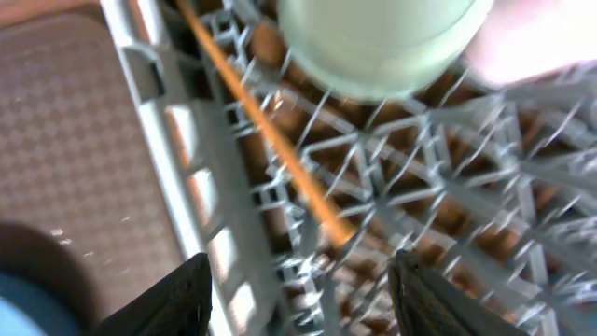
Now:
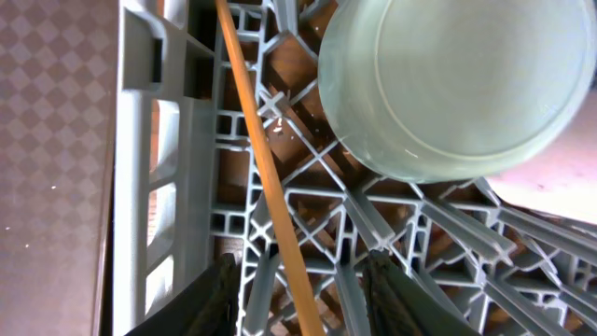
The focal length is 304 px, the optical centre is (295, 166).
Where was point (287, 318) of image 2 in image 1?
[345, 258]
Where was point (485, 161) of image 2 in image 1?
[436, 44]
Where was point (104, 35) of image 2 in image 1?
[117, 85]
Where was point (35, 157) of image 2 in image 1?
[106, 199]
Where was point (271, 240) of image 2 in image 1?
[307, 196]
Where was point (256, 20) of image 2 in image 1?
[225, 22]
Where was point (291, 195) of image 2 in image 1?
[309, 153]
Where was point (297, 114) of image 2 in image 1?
[290, 83]
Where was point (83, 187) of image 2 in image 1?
[147, 210]
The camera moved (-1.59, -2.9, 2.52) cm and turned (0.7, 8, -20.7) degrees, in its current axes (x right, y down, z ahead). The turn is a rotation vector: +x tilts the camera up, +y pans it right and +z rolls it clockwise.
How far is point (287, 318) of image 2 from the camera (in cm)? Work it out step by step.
Match in image 1: (345, 258)
Lens distortion: small
Without the rotation = (345, 258) rotated by (-0.7, -8, 20.7) degrees = (267, 266)
Parallax in y = 266 − 318 = -52 px
Pixels from centre = 266 − 166 = 100 px
Depth = (focal length × move down − pixels from centre × move ahead) ÷ parallax = (304 × (-2.9) − 100 × 2.52) ÷ (-52) = (-881.6 − 252) ÷ (-52) = -1133.6 ÷ (-52) = 21.8 cm
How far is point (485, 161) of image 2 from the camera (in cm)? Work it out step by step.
Match in image 1: (436, 44)
Lens distortion: small
Without the rotation = (436, 44) rotated by (-0.7, -8, 20.7) degrees = (418, 102)
Parallax in x = 418 − 485 = -67 px
Pixels from centre = 418 − 295 = 123 px
Depth = (focal length × move right − pixels from centre × move ahead) ÷ parallax = (304 × (-1.59) − 123 × 2.52) ÷ (-67) = (-483.36 − 309.96) ÷ (-67) = -793.32 ÷ (-67) = 11.8 cm
